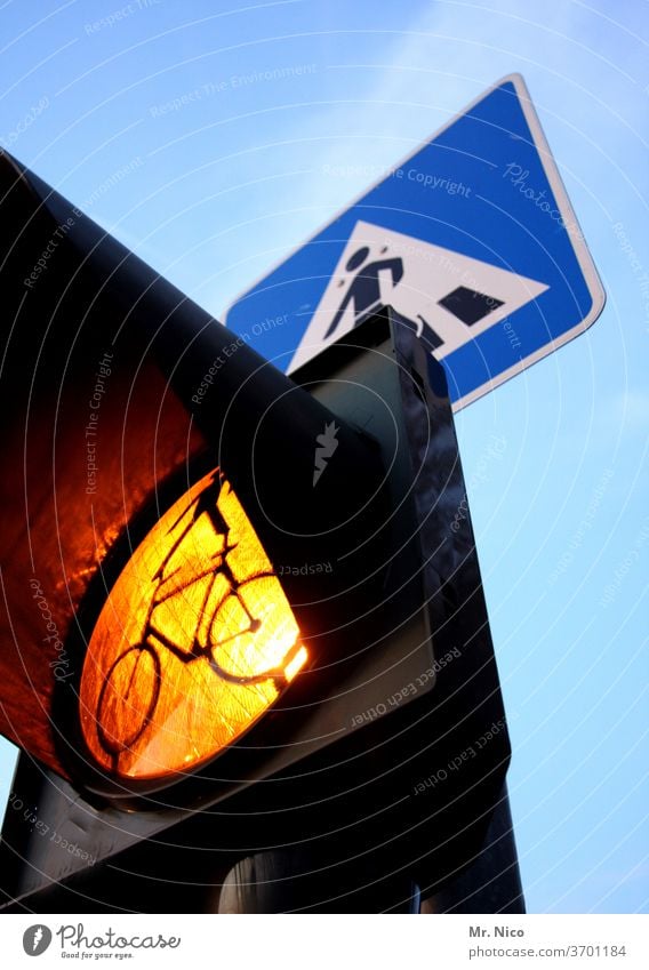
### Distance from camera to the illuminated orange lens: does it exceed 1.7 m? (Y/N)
N

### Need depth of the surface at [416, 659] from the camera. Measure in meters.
approx. 0.684 m

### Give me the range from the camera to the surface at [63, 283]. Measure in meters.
approx. 0.670 m

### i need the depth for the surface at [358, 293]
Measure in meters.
approx. 1.030 m

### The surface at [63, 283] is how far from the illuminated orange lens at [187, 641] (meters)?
approx. 0.235 m

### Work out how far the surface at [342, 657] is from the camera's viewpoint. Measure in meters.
approx. 0.708 m

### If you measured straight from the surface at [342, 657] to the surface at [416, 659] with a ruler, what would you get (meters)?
approx. 0.046 m

